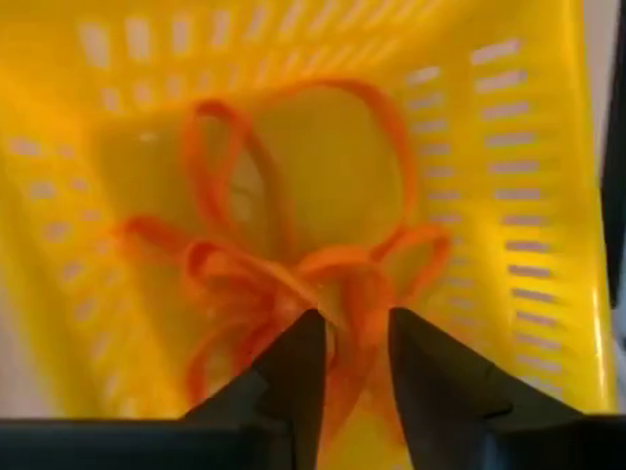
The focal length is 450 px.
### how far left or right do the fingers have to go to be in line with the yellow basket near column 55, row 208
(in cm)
5.5 to the left

